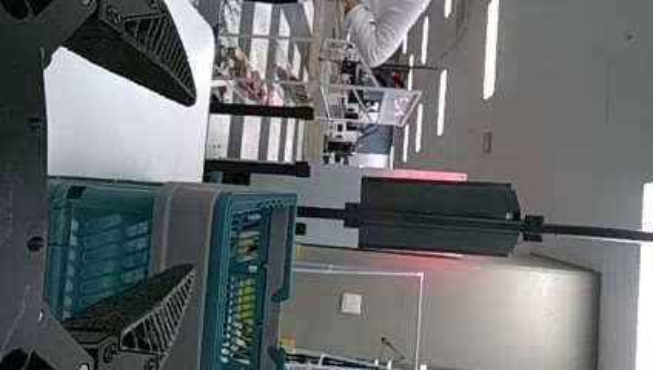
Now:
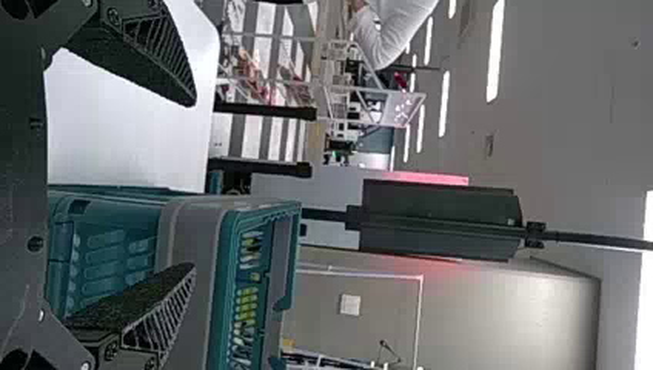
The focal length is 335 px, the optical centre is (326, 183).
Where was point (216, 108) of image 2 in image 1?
[214, 109]
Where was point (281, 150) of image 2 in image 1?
[280, 151]
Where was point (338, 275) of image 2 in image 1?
[338, 273]
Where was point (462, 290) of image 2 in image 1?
[463, 286]
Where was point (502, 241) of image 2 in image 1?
[502, 235]
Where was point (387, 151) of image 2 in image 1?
[386, 151]
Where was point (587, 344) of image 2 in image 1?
[588, 338]
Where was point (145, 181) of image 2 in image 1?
[142, 176]
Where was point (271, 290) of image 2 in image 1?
[269, 280]
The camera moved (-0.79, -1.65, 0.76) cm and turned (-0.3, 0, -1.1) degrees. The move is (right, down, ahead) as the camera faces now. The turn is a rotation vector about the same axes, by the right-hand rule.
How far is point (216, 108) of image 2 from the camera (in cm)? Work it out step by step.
Match in image 1: (214, 109)
Lens distortion: small
Without the rotation = (214, 109) rotated by (0.3, 0, 1.1) degrees = (215, 105)
Parallax in y = 105 − 108 = -3 px, too small to triangulate
Estimated depth ≈ 179.1 cm
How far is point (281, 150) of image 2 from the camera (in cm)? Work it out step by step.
Match in image 1: (280, 151)
Lens distortion: small
Without the rotation = (280, 151) rotated by (0.3, 0, 1.1) degrees = (281, 148)
Parallax in y = 148 − 150 = -2 px, too small to triangulate
Estimated depth ≈ 411.9 cm
